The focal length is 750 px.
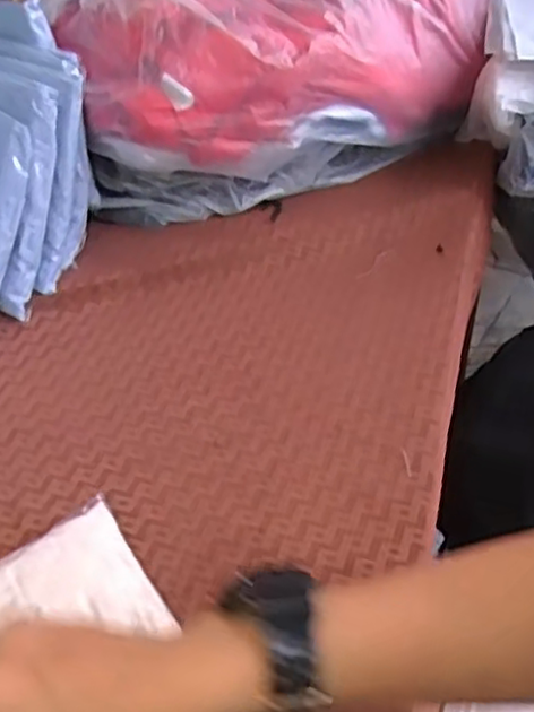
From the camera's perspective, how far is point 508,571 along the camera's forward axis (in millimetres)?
350

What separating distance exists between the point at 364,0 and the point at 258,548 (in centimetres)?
50.7

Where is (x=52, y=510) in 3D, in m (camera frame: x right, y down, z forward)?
(-0.154, 0.110, 0.575)

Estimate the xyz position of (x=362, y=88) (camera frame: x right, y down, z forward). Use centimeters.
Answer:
(9.2, -25.9, 69.7)

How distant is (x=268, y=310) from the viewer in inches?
27.74

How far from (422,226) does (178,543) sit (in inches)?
15.71

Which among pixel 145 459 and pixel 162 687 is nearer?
pixel 162 687

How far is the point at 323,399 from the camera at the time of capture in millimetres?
623

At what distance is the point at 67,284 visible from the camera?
73.6 cm

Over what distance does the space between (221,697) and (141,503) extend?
0.26 metres

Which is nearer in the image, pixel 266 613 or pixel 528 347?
pixel 266 613

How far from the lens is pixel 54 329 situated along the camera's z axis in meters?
0.71

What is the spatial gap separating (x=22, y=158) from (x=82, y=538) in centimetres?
31.5

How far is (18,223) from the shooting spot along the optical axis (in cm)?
66.5

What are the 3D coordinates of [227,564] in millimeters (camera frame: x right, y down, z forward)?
(-25, 140, 528)

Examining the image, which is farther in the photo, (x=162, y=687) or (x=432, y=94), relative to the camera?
(x=432, y=94)

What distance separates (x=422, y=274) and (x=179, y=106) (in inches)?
10.88

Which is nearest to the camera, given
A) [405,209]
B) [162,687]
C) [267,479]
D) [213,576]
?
[162,687]

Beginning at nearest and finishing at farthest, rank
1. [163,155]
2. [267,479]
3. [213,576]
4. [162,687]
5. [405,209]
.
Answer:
1. [162,687]
2. [213,576]
3. [267,479]
4. [163,155]
5. [405,209]

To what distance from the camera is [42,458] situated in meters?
0.61

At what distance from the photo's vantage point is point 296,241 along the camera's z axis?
29.50 inches

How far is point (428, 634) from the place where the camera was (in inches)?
13.42

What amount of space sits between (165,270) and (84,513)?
0.27 m
